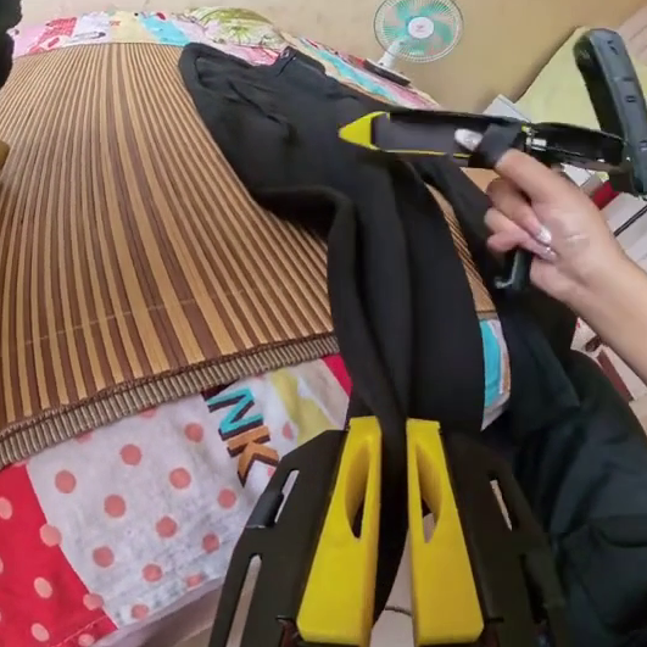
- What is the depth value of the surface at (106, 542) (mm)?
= 150
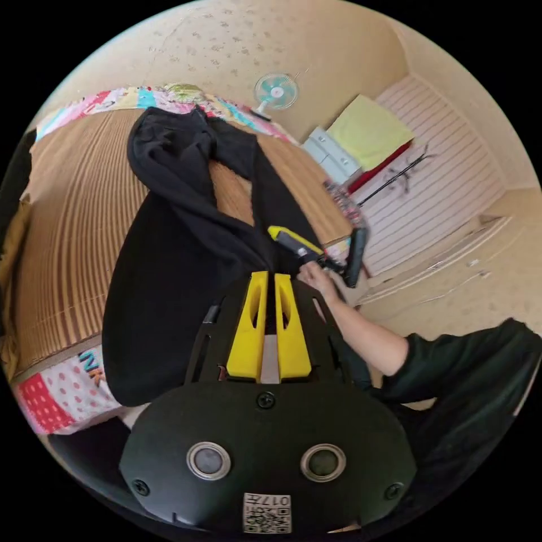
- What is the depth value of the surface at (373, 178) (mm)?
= 2243
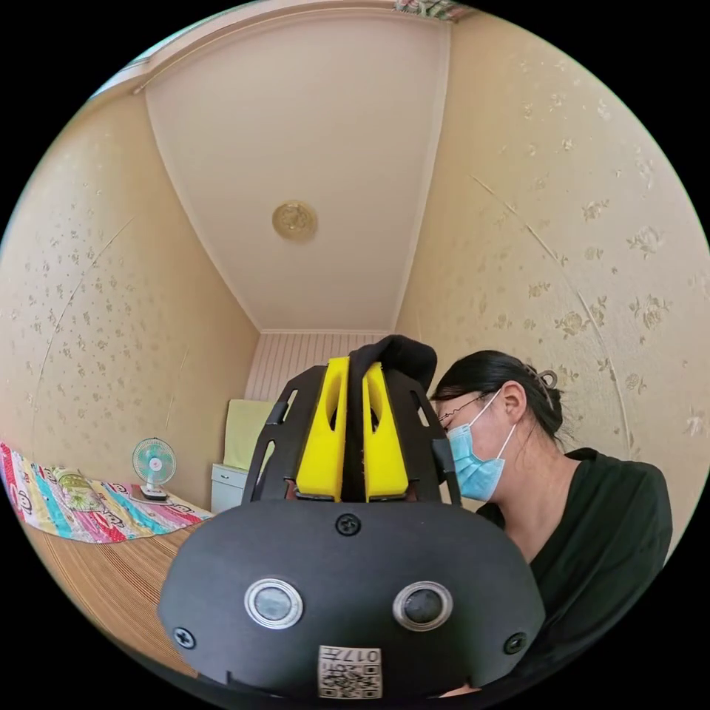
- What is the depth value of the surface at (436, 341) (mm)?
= 1840
